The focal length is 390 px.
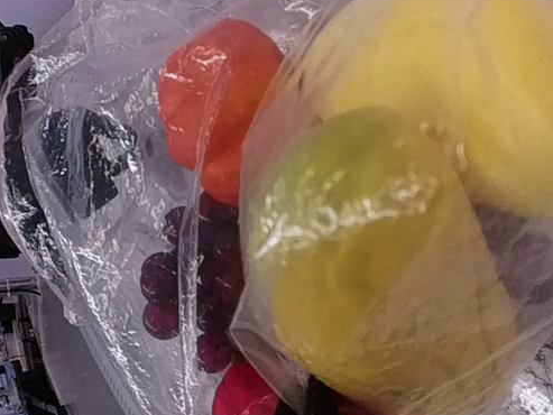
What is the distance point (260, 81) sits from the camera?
0.124 meters

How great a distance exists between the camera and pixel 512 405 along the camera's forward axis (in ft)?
0.378

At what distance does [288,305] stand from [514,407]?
0.108m

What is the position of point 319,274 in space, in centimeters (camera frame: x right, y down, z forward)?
(0.9, 1.4, 8.0)

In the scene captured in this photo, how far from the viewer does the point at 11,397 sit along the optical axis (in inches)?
110.99

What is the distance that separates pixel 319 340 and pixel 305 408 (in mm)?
17

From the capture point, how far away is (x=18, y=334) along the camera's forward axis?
46.54 inches

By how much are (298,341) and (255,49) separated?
96 millimetres

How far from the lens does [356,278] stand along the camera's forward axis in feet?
0.259

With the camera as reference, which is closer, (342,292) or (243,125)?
(342,292)

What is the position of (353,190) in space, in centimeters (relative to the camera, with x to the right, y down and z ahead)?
(1.6, -0.4, 7.9)

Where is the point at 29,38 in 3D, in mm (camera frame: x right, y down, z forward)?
(-167, -112, 207)

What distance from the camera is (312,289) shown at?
3.19 inches

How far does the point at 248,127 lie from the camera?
0.422 feet

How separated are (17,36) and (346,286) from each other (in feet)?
0.824

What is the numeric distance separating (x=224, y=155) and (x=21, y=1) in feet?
2.359

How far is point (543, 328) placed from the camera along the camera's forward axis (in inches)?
4.18

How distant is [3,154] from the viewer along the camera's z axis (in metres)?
0.193

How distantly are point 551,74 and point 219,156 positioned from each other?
0.357 feet
